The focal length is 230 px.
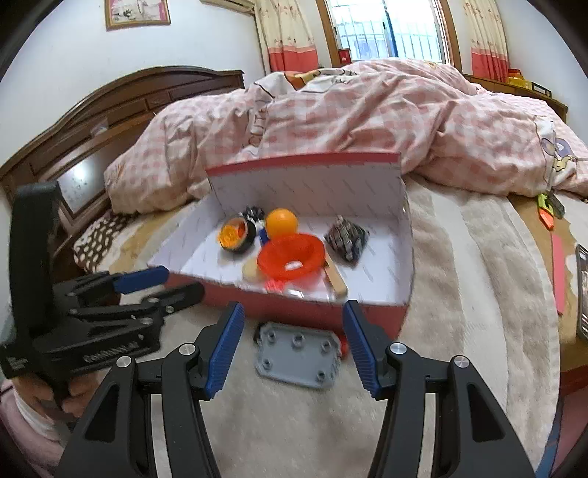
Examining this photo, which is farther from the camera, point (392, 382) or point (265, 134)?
point (265, 134)

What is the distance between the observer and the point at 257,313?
19.8 cm

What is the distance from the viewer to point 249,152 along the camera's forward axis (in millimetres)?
409

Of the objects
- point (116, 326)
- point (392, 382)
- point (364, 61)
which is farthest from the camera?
point (364, 61)

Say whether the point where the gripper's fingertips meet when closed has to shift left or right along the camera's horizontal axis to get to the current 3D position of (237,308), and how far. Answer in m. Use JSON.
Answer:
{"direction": "left", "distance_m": 0.030}

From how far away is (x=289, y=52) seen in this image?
6.061ft

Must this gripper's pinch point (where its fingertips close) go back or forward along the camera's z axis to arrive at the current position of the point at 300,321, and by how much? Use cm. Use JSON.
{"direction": "forward", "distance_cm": 5.1}

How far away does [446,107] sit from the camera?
0.247 meters

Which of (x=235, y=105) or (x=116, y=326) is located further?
(x=235, y=105)

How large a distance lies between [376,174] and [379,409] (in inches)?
9.15

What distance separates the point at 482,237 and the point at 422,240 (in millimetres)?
93

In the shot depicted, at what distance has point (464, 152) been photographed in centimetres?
24.4

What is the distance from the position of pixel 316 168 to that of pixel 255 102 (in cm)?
26.3

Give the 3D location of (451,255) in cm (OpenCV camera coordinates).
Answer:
(16.4, 0.9, 19.4)

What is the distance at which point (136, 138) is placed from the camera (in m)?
0.865

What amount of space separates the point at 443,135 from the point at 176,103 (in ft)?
2.100

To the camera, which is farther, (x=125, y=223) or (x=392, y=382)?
(x=125, y=223)

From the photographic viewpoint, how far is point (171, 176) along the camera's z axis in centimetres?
45.0

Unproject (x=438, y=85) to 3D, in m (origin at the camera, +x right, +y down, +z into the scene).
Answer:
(0.257, -0.287, 0.260)

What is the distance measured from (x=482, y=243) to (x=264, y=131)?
0.398m

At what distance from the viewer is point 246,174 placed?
0.298 m

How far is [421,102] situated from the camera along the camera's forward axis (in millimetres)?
274

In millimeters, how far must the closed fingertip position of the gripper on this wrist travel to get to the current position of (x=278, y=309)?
52

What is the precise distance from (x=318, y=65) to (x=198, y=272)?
274.7 cm

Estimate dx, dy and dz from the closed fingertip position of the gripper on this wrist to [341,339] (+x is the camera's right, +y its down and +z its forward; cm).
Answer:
(3.7, 3.8, 4.0)

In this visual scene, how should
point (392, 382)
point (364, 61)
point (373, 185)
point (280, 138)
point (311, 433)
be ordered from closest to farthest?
point (392, 382) → point (311, 433) → point (373, 185) → point (280, 138) → point (364, 61)

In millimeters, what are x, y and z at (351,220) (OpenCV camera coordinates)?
(75, -35, 287)
